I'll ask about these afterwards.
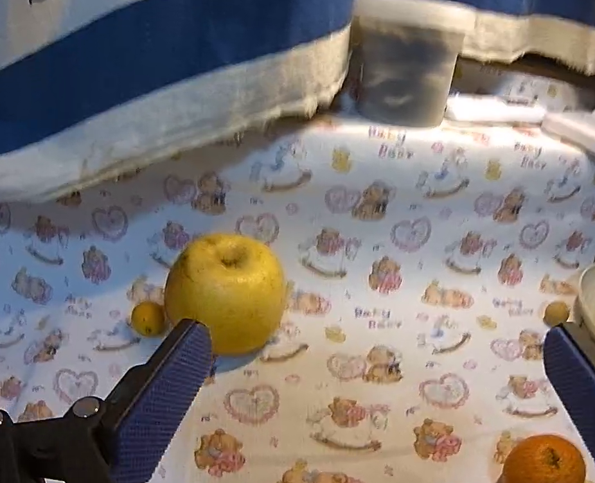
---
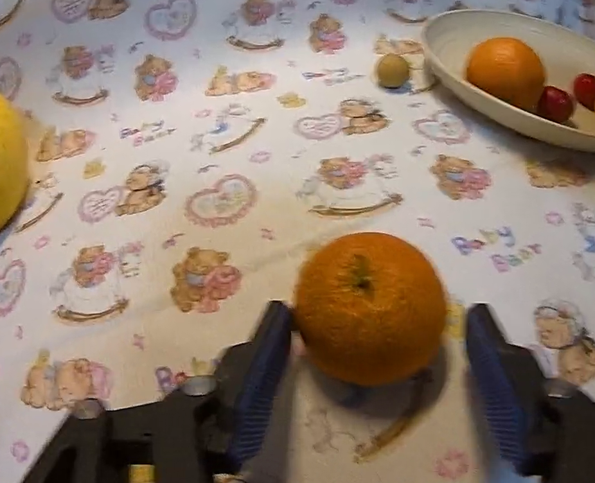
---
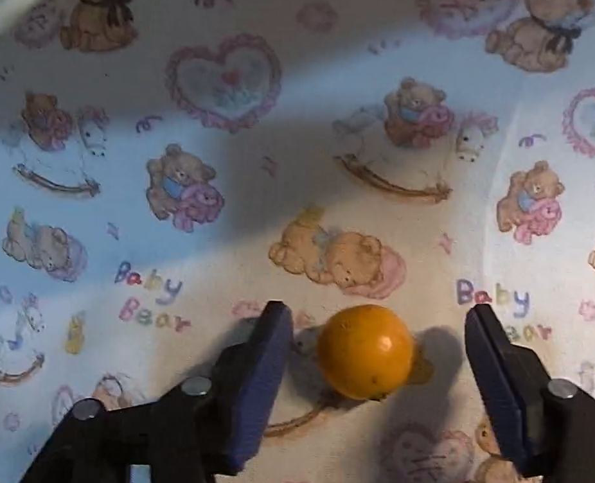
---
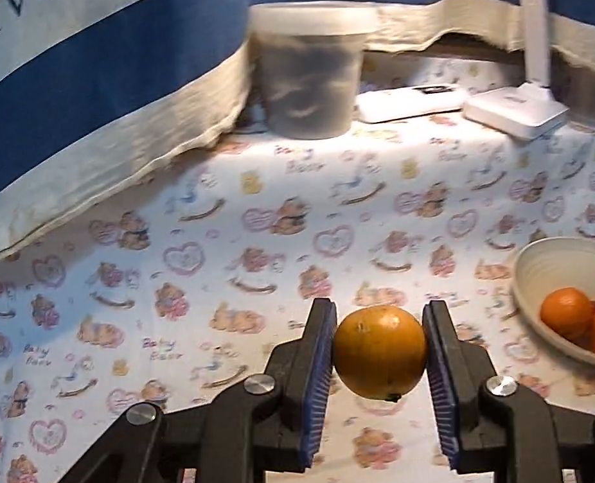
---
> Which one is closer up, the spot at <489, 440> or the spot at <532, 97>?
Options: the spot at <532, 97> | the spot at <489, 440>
the spot at <489, 440>
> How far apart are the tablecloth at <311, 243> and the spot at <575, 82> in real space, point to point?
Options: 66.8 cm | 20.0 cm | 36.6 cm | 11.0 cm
36.6 cm
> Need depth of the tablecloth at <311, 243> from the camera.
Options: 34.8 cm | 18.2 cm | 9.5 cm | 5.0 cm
34.8 cm
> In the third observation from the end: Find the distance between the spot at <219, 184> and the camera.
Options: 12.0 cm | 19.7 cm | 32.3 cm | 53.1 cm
19.7 cm
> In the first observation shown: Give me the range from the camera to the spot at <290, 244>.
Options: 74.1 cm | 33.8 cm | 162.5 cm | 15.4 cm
33.8 cm
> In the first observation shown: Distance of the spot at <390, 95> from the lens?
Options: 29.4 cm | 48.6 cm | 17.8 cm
29.4 cm
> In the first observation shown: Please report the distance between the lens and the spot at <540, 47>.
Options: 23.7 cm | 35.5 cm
35.5 cm
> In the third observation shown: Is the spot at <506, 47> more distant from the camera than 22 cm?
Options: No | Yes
No
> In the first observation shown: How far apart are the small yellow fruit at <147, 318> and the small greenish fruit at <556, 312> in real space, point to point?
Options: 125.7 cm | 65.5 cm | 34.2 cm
34.2 cm
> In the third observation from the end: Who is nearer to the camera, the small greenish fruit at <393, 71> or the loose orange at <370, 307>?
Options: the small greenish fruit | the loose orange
the loose orange
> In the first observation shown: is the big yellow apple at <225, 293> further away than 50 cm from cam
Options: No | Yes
No
